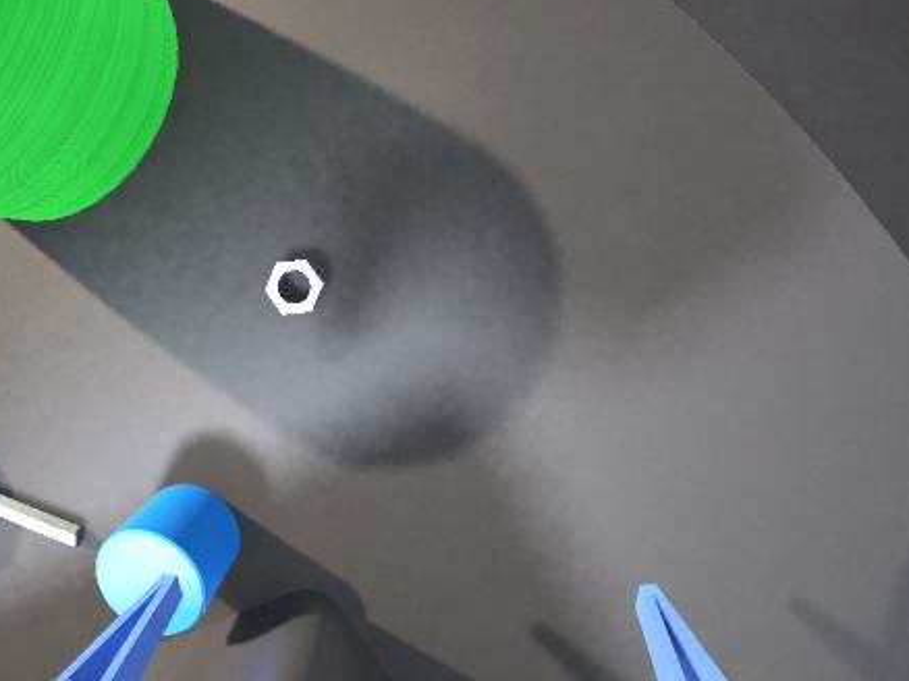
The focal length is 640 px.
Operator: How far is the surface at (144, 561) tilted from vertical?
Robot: 90°
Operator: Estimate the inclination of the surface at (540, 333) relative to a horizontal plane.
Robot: 0°
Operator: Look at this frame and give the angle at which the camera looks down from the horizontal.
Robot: 82°
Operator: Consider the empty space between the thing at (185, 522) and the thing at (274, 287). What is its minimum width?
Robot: 55 millimeters
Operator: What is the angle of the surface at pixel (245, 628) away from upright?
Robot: 0°
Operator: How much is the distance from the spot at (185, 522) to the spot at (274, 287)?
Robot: 63 millimeters
